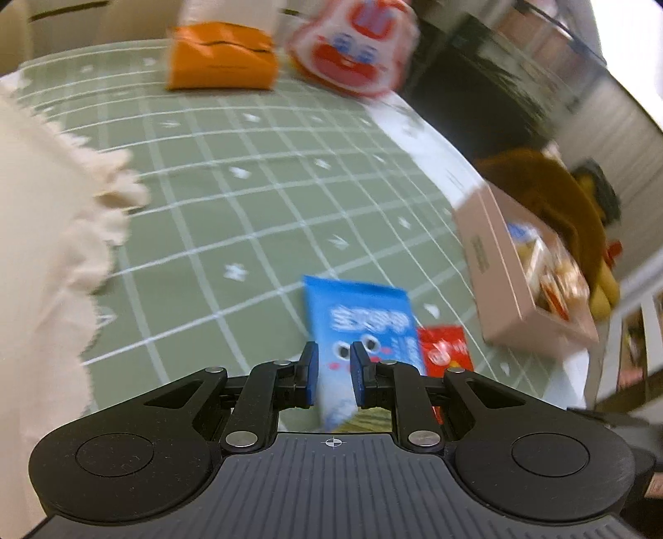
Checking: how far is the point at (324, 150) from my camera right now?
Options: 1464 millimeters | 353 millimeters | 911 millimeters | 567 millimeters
353 millimeters
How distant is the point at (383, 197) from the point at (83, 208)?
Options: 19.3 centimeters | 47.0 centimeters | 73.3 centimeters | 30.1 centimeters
30.1 centimeters
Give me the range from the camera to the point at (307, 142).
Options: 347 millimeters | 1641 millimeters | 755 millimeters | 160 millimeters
347 millimeters
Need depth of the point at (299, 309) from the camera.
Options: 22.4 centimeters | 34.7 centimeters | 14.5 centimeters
22.4 centimeters
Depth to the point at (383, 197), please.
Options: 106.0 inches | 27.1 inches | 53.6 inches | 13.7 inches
13.7 inches
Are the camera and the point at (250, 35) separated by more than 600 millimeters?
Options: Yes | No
No
